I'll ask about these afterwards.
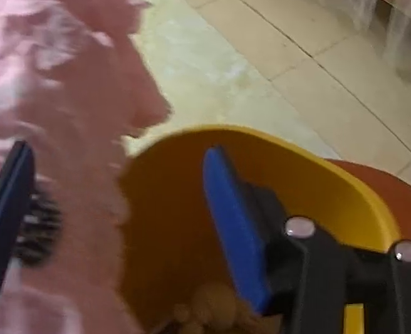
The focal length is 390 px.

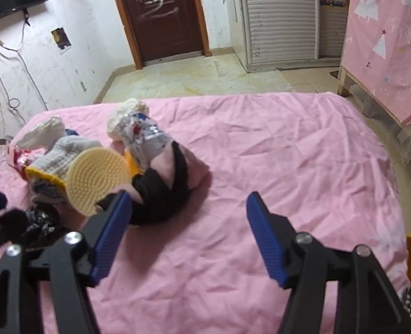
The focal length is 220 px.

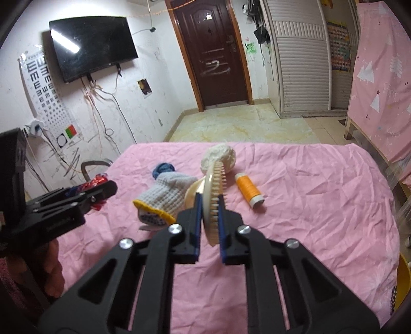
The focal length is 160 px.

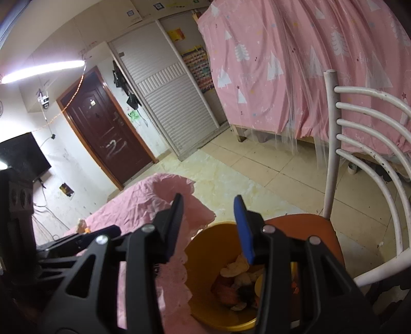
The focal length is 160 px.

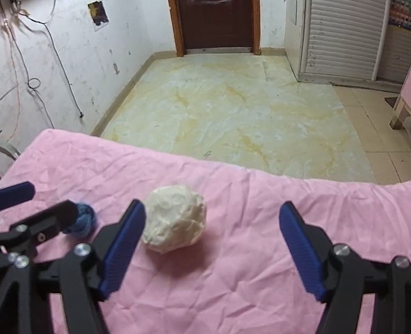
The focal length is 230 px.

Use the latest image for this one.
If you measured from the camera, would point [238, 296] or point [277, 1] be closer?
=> Point [238, 296].
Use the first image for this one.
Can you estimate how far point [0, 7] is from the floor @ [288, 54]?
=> Roughly 1143 millimeters.
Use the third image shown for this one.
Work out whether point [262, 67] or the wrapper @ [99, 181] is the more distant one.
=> Point [262, 67].
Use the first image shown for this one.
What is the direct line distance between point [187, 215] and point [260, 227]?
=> Roughly 299 millimeters.
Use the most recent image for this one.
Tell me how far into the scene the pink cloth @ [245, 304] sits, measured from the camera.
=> Roughly 139 millimeters.
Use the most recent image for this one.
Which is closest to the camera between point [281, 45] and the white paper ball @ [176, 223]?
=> The white paper ball @ [176, 223].
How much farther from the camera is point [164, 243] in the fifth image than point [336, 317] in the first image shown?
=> 86 millimeters.
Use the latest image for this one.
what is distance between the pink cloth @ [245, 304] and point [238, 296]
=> Roughly 9 millimeters.
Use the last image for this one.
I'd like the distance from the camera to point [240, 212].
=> Roughly 189 millimeters.
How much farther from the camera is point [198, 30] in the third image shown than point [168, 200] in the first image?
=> 1367 millimeters.
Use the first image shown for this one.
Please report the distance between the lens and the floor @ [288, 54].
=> Roughly 1255 millimeters.
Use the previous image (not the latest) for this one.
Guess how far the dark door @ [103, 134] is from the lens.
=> Roughly 2159 millimeters.
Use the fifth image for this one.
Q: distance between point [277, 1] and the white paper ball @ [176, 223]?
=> Roughly 2310 millimeters.
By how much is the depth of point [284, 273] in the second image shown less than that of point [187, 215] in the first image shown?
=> 317 millimeters.
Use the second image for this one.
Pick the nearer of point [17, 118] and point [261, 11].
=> Point [17, 118].
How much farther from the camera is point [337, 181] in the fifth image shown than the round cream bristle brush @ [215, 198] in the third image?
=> 946 millimeters.
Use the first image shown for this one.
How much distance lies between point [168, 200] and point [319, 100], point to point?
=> Roughly 902 millimeters.
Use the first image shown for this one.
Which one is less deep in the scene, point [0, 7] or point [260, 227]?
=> Point [260, 227].
